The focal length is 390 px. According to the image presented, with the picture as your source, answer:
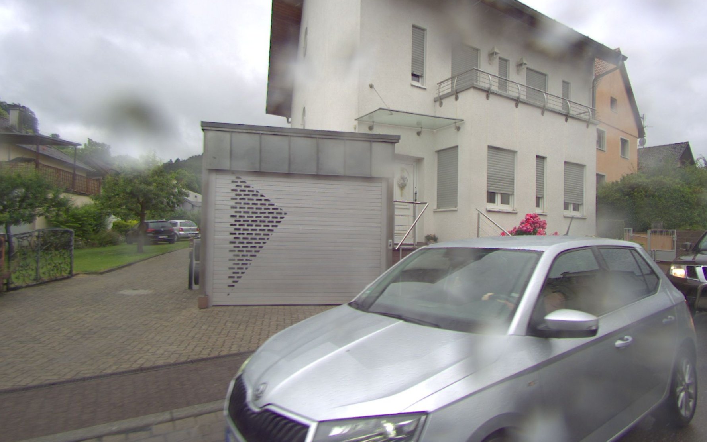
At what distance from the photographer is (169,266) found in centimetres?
1133

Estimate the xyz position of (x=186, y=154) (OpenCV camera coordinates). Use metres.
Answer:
(-2.95, -1.14, 6.95)

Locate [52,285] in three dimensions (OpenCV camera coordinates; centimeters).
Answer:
(-604, 124, 787)

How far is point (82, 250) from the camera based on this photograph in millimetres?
14286

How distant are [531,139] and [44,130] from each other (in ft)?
73.4

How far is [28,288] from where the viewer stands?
7615mm

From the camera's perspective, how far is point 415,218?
10008mm

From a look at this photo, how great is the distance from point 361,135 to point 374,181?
2.96 ft

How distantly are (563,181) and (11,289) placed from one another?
13180 millimetres

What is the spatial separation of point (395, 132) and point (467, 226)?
9.04 ft

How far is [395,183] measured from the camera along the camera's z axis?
977 centimetres

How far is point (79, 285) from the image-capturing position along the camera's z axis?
315 inches

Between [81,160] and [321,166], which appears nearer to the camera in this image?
[321,166]

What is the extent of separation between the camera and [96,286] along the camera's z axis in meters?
7.96

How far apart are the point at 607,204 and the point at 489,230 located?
11.8 metres

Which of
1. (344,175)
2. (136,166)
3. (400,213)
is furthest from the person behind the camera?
(136,166)

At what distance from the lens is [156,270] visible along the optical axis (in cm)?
1032

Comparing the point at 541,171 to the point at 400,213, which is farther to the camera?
the point at 541,171

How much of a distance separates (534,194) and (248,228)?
7737mm

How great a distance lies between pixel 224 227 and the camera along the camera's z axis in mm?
7208

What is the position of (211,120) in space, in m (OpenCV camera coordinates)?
(-2.57, -1.74, 7.07)

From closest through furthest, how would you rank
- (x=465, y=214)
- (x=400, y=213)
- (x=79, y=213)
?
(x=465, y=214)
(x=400, y=213)
(x=79, y=213)
